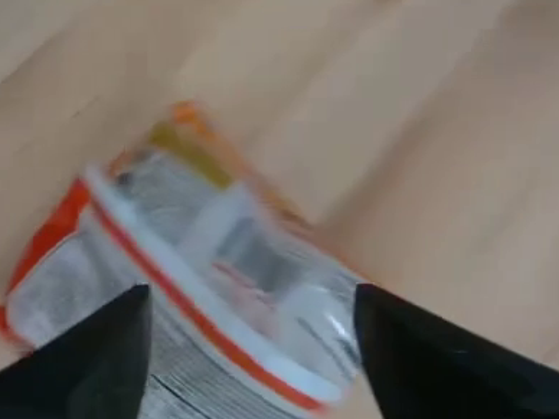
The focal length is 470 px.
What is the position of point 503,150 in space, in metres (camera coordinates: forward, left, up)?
(0.245, -0.108, 0.029)

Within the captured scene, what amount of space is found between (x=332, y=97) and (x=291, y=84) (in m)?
0.020

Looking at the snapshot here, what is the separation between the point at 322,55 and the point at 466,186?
9.3cm

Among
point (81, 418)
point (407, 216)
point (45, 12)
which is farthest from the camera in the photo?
point (407, 216)

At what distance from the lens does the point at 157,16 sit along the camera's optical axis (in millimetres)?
196

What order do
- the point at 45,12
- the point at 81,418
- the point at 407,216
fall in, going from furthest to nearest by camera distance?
1. the point at 407,216
2. the point at 45,12
3. the point at 81,418

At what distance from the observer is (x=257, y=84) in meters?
0.208

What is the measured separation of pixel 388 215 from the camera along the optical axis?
0.736ft

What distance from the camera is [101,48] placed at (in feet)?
0.618

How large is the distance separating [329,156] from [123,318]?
0.151m

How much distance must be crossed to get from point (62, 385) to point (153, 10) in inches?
6.98

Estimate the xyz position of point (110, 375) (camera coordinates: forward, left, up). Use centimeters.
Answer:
(7.1, 2.7, -2.7)

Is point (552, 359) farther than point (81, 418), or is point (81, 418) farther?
point (552, 359)

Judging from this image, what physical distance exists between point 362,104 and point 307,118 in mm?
28

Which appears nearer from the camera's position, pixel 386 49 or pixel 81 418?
pixel 81 418

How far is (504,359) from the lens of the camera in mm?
74

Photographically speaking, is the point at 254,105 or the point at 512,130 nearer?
the point at 254,105

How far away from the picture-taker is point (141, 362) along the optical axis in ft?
0.297

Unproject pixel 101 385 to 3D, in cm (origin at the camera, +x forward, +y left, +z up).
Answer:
(6.8, 2.7, -2.7)

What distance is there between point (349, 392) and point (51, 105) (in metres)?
0.179

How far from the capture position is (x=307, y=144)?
0.214 m

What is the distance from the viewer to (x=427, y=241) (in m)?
0.230

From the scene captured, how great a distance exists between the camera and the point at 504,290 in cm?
24.1
